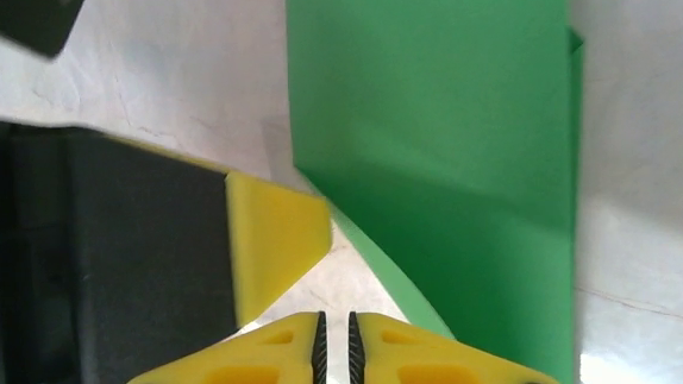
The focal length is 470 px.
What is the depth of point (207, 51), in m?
0.196
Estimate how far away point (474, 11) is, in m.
0.131
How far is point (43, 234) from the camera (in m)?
0.102
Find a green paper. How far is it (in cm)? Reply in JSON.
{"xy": [432, 75], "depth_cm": 14.0}
